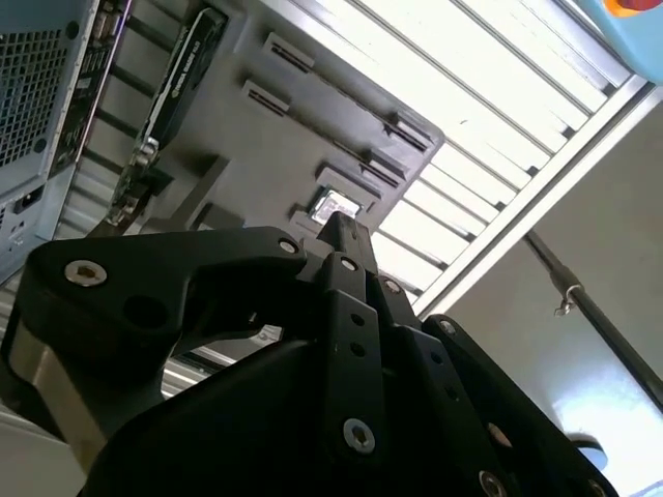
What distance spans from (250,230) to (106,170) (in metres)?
0.315

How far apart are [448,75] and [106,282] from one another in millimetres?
310

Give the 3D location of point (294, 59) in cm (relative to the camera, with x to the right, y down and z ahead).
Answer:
(-2.6, -13.6, 29.3)

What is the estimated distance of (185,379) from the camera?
0.494 metres

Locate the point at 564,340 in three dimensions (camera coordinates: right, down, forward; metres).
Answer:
(0.859, 0.340, 1.496)

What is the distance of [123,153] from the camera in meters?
0.353

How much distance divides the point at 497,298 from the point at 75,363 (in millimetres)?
1476

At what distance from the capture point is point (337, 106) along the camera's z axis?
32.2 cm

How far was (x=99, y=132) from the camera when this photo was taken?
34.3cm

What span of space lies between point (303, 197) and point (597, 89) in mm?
253

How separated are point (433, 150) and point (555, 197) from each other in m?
0.125

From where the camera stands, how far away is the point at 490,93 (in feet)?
1.060

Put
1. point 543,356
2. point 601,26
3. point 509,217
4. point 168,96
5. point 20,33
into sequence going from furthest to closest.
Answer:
point 543,356 → point 509,217 → point 601,26 → point 168,96 → point 20,33

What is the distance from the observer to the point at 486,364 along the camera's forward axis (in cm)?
10.3

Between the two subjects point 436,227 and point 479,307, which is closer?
point 436,227

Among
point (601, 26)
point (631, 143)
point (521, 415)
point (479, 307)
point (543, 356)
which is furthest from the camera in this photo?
point (543, 356)

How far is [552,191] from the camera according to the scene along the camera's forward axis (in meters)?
0.365

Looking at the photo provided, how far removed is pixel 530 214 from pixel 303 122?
0.225 meters

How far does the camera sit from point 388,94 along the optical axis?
32.0 centimetres

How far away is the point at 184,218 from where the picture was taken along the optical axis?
0.255 m

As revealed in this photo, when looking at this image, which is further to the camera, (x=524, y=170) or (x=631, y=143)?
(x=631, y=143)

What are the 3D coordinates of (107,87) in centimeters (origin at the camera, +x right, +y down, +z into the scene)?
(-17.9, -12.8, 32.4)

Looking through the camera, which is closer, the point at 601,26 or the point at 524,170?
the point at 601,26
